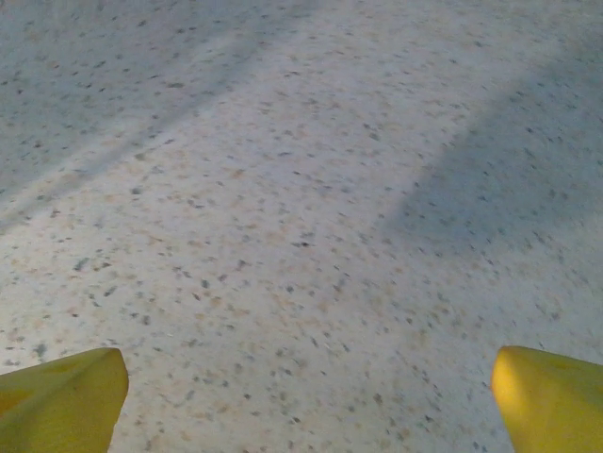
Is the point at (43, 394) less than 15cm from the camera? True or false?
True.
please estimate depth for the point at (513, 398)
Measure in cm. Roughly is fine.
9cm.
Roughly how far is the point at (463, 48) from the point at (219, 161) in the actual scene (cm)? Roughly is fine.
17cm.
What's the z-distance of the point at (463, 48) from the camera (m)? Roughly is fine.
0.22m.
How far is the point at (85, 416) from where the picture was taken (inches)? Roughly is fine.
3in.
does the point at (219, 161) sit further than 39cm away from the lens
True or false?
False.
